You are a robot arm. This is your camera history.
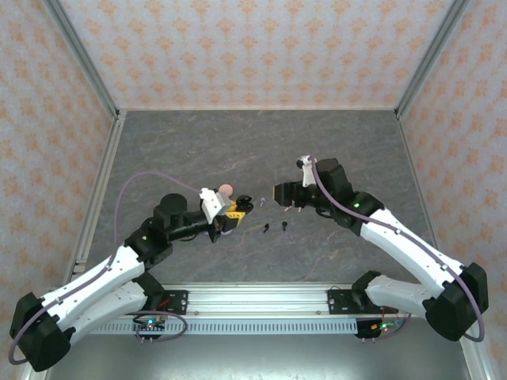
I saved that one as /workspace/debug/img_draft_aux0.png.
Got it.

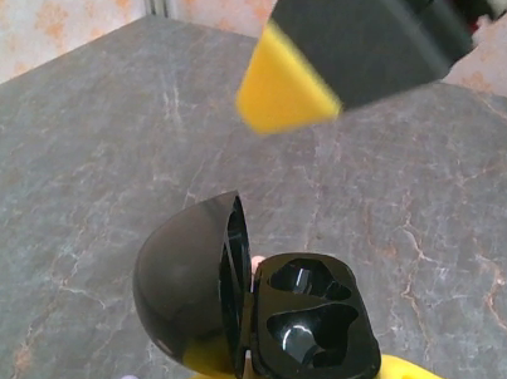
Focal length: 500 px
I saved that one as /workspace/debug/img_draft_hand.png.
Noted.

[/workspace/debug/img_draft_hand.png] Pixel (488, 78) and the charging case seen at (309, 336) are 27.5 inches apart.
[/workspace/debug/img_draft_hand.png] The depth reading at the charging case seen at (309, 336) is 3.3 inches.
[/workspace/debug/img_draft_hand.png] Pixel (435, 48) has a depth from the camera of 5.7 inches.
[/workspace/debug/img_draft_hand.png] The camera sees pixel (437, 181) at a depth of 19.1 inches.
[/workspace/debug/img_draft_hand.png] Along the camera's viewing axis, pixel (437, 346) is 13.3 inches out.
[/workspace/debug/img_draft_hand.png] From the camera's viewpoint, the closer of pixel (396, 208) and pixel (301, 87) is pixel (301, 87).
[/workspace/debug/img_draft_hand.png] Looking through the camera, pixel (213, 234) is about 3.1 inches away.
